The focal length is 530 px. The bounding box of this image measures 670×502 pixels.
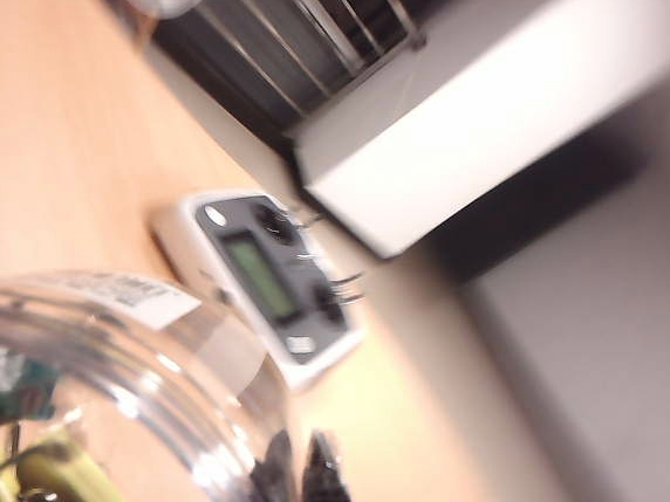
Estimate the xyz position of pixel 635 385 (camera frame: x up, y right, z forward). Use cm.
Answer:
(-89.6, 199.9, 355.0)

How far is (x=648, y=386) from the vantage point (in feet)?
11.482

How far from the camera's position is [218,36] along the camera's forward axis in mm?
3048

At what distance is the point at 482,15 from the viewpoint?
300.1 centimetres

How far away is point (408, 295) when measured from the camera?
152.85 inches

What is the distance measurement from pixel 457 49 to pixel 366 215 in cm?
114.9

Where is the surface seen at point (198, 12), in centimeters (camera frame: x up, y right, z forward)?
(132.3, -75.5, 294.4)

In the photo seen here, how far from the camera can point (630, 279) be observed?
384.2cm

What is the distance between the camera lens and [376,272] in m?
3.605

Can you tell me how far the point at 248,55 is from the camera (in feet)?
10.343

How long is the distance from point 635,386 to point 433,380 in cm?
145.4

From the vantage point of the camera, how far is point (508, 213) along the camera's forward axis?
15.083 feet

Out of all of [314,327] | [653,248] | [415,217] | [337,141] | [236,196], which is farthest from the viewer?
[653,248]

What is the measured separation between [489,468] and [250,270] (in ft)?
9.782

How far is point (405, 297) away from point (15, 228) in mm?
3562

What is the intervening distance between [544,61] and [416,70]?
71.1 cm

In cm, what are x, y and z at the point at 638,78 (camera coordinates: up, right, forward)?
(102.4, 180.7, 312.7)

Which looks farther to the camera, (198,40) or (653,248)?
(653,248)

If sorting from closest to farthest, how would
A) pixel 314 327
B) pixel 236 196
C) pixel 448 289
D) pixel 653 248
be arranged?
1. pixel 314 327
2. pixel 236 196
3. pixel 653 248
4. pixel 448 289

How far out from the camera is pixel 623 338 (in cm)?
371.7

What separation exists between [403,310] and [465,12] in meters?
1.887

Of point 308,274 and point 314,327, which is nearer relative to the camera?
point 314,327

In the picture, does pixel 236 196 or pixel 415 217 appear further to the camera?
pixel 415 217
